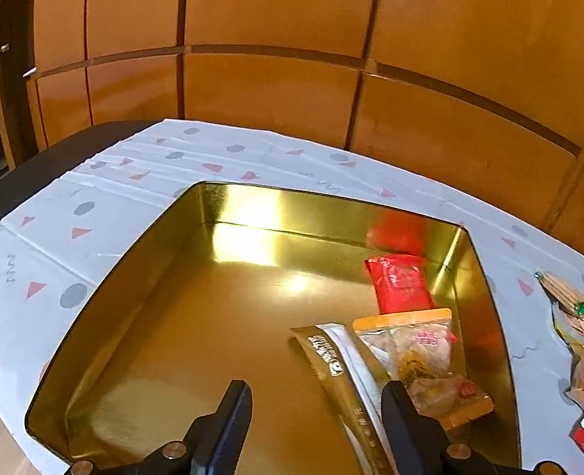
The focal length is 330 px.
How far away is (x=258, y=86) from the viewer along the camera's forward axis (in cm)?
57.0

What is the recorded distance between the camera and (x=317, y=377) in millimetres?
210

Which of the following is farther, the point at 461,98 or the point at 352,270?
the point at 461,98

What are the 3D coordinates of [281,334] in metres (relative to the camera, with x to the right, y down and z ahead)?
(-0.008, 0.073, 0.239)

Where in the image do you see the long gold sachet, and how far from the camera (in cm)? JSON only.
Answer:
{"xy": [365, 423], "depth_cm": 16.4}

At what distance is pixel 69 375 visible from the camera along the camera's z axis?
0.165m

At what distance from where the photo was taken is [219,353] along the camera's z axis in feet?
0.727

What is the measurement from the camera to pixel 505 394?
0.487 ft

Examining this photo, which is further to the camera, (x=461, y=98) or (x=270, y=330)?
(x=461, y=98)

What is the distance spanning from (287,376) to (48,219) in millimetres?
383

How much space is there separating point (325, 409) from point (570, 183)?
532mm

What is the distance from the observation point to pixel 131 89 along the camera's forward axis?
68.8 centimetres

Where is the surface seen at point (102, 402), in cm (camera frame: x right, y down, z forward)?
(-13.5, 10.5, 17.7)

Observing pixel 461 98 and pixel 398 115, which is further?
pixel 398 115

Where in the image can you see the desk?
[32, 227]

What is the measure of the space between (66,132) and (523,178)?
4.129ft

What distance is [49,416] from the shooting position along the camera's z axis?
140mm

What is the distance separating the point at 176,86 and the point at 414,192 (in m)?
0.544

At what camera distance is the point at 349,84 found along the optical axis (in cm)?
50.1
